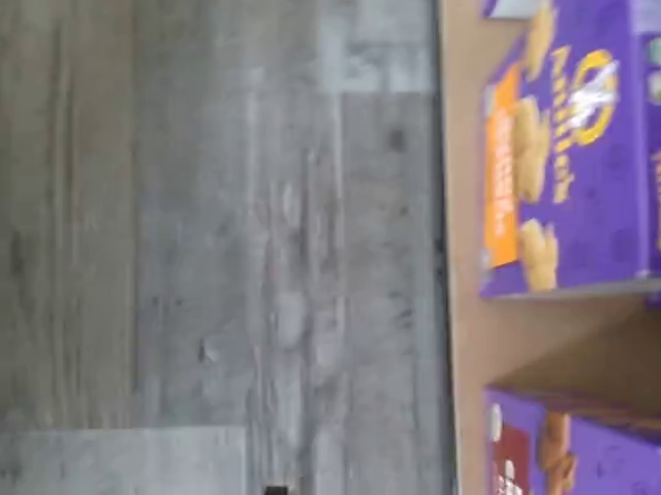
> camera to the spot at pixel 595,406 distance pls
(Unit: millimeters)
Close to 292 millimeters.
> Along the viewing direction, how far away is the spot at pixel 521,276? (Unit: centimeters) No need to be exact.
31 centimeters, roughly.
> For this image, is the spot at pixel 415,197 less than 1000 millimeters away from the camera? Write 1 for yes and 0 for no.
1
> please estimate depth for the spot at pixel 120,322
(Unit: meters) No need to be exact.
0.45 meters or so.
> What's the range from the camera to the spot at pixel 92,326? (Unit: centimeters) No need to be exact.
Estimated at 45 centimeters.
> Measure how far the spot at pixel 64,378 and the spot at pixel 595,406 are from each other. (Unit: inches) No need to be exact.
They're about 14 inches apart.
